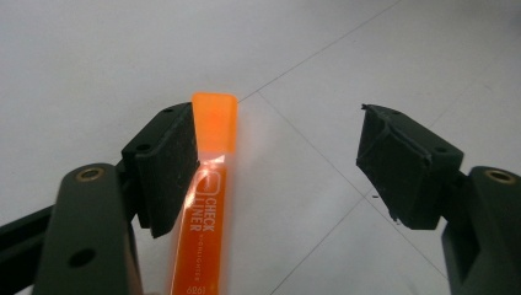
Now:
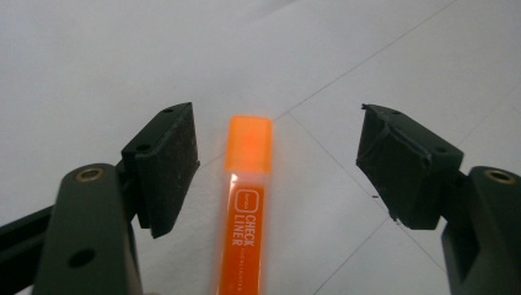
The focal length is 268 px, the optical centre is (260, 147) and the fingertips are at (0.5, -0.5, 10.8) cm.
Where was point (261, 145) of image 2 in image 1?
[224, 124]
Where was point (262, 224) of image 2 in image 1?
[224, 207]
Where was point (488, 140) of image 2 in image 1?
[463, 119]
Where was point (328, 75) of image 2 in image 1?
[300, 54]
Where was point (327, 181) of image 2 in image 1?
[298, 162]
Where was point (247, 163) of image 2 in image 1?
[208, 142]
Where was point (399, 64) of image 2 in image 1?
[374, 43]
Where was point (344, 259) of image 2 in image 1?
[316, 244]
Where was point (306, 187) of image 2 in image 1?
[275, 169]
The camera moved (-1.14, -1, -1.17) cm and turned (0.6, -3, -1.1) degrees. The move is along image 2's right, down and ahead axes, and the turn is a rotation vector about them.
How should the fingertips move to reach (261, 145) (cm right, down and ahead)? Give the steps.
Match in image 1: (224, 124)
Lens distortion: small
Without the rotation = (224, 124) rotated by (-0.6, 3, 1.1) degrees = (239, 126)
Parallax in x = 239 - 261 = -22 px
Pixels from centre = 239 - 260 = -21 px
Depth = (focal length × move right - pixels from centre × move ahead) / parallax = (268 × (-1.14) - (-21) × (-1.17)) / (-22) = (-305.52 - 24.57) / (-22) = -330.09 / (-22) = 15.0 cm
Right of the camera = (x - centre x) × depth / focal length = (261 - 260) × 15.0 / 268 = 0.1 cm
Down from the camera = (y - centre y) × depth / focal length = (145 - 147) × 15.0 / 268 = -0.1 cm
From the fingertips = (right, down, depth) - fingertips = (0.1, -0.1, 15.0) - (0.5, -0.5, 10.8) = (-0.4, 0.4, 4.2) cm
Between the fingers? no
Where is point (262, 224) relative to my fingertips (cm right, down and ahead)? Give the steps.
Match in image 1: (224, 207)
Lens distortion: small
Without the rotation = (224, 207) rotated by (-0.6, 3, 1.1) degrees = (237, 209)
Parallax in x = 237 - 262 = -25 px
Pixels from centre = 237 - 260 = -23 px
Depth = (focal length × move right - pixels from centre × move ahead) / parallax = (268 × (-1.14) - (-23) × (-1.17)) / (-25) = (-305.52 - 26.91) / (-25) = -332.43 / (-25) = 13.3 cm
Right of the camera = (x - centre x) × depth / focal length = (262 - 260) × 13.3 / 268 = 0.1 cm
Down from the camera = (y - centre y) × depth / focal length = (224 - 147) × 13.3 / 268 = 3.8 cm
From the fingertips = (right, down, depth) - fingertips = (0.1, 3.8, 13.3) - (0.5, -0.5, 10.8) = (-0.4, 4.3, 2.5) cm
Between the fingers? no
